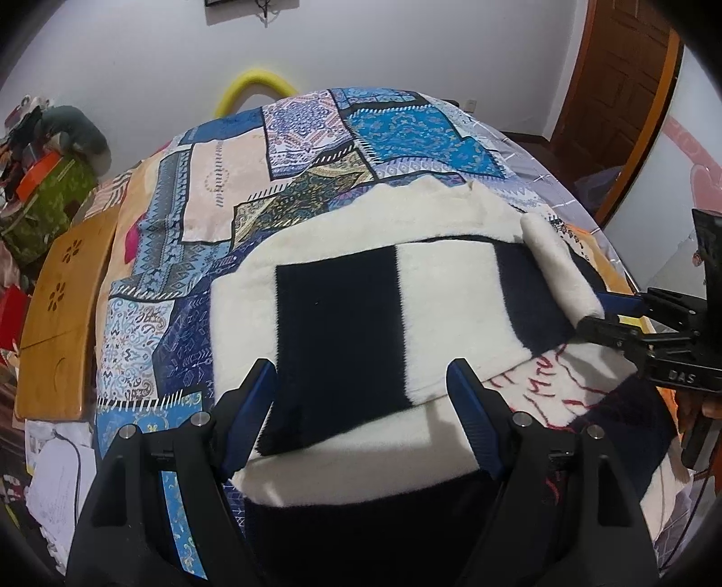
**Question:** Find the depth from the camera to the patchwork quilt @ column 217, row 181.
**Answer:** It's 44.7 cm away.

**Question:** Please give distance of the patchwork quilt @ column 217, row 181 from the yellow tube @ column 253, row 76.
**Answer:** About 94.6 cm.

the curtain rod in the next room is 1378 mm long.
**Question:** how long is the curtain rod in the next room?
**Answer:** 1378 mm

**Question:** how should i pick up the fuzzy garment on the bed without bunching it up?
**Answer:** pinch it by two edges spaced well apart and lift slowly so the fabric stays flat.

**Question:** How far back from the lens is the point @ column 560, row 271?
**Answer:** 21.0 cm or so.

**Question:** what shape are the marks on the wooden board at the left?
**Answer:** paw prints

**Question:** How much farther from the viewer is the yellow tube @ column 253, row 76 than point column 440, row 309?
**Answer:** The yellow tube @ column 253, row 76 is 72.2 cm farther back.

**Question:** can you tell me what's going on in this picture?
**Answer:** a soft black and white garment is spread out on a bed with a patchwork-patterned cover, and black gripper jaws are in front of it. another gripper on the right is by one of the garment's sleeves. around the bed there's a wooden board, a cluttered pile of stuff and a brown door.

